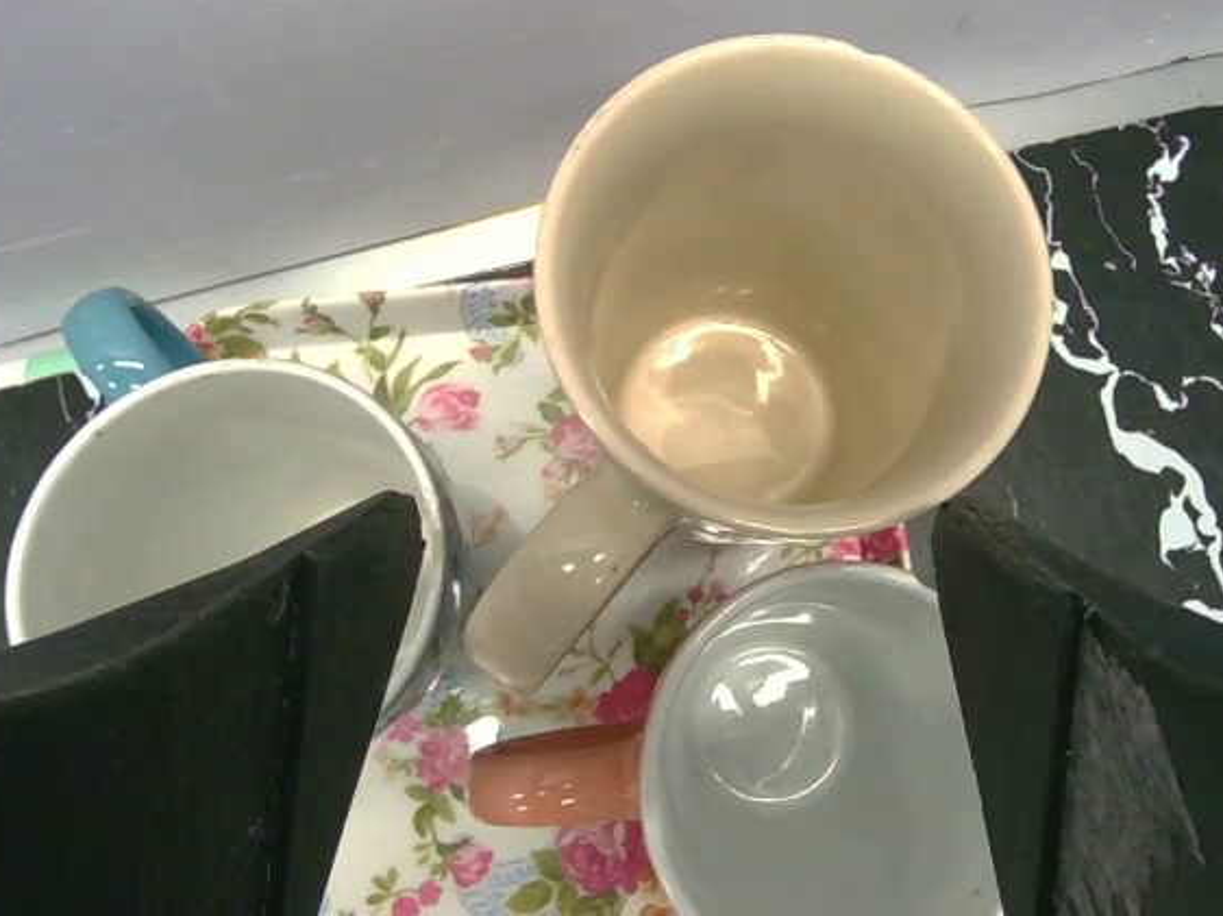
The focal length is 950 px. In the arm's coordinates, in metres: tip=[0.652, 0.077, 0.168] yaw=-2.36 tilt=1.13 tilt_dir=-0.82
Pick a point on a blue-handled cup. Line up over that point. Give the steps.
Blue-handled cup: at (207, 503)
Where the gripper would land: (669, 521)
Offset right in the picture ≈ -0.103 m
Offset up in the picture ≈ 0.012 m
Picture right, in the arm's axes = (cos(yaw), sin(yaw)) = (cos(-2.36), sin(-2.36)) = (-0.710, -0.704)
Picture up, in the arm's axes = (-sin(yaw), cos(yaw)) = (0.704, -0.710)
Move = offset right × picture right + offset up × picture up = -0.103 × (-0.710, -0.704) + 0.012 × (0.704, -0.710) = (0.082, 0.064) m
Goal = tip + move = (0.652, 0.077) + (0.082, 0.064) = (0.734, 0.141) m
Length of the move = √(0.082² + 0.064²) = 0.104 m
Lined up before the move (within 0.02 m)? 0.104 ≥ 0.02, so no
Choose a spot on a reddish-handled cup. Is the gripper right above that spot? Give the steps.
Reddish-handled cup: at (808, 743)
Where the gripper would land: (669, 521)
Offset right in the picture ≈ 0.040 m
Offset up in the picture ≈ -0.045 m
Picture right, in the arm's axes = (cos(yaw), sin(yaw)) = (cos(-2.36), sin(-2.36)) = (-0.710, -0.704)
Picture up, in the arm's axes = (-sin(yaw), cos(yaw)) = (0.704, -0.710)
Move = offset right × picture right + offset up × picture up = 0.040 × (-0.710, -0.704) + (-0.045) × (0.704, -0.710) = (-0.060, 0.004) m
Goal = tip + move = (0.652, 0.077) + (-0.060, 0.004) = (0.592, 0.081) m
Length of the move = √((-0.060)² + 0.004²) = 0.060 m
Lined up (within 0.02 m)? 0.060 ≥ 0.02, so no
